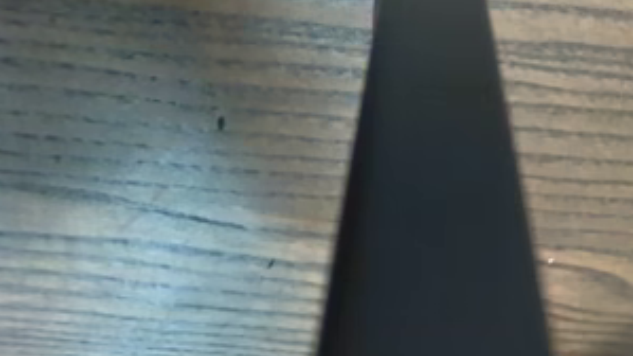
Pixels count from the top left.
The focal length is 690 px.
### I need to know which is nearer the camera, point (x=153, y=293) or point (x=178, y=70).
point (x=178, y=70)

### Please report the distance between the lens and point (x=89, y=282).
6.8 in

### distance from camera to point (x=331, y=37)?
5.9 in

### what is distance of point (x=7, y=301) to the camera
6.7 in

